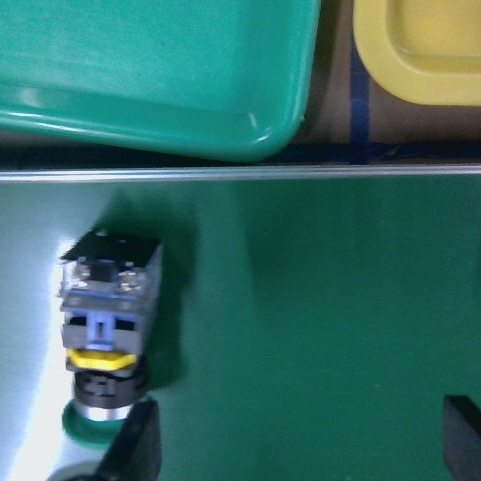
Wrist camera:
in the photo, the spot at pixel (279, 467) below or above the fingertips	below
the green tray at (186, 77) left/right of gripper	left
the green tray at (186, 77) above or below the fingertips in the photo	above
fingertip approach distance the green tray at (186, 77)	3.4 in
